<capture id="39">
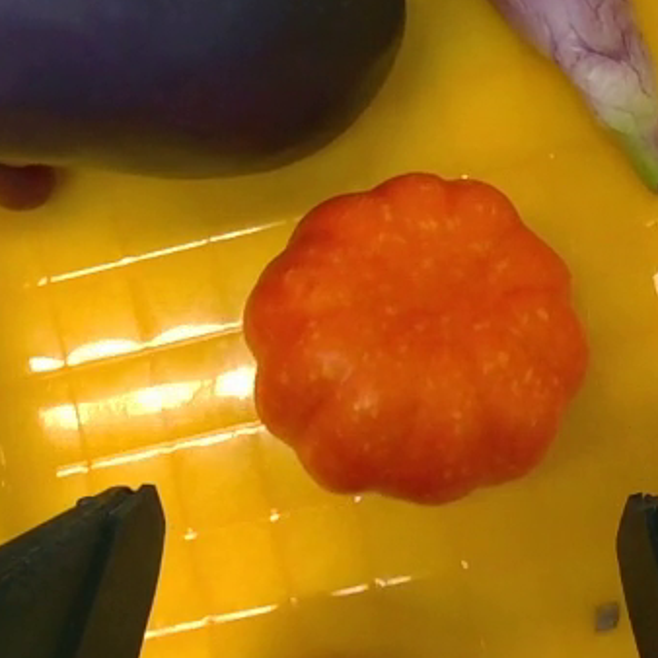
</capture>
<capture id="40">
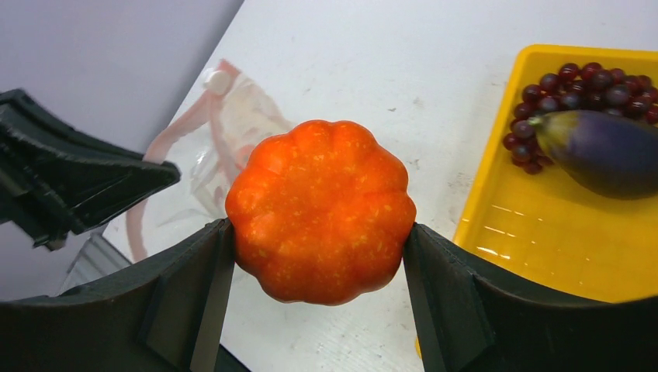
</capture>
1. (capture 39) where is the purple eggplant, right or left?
Left
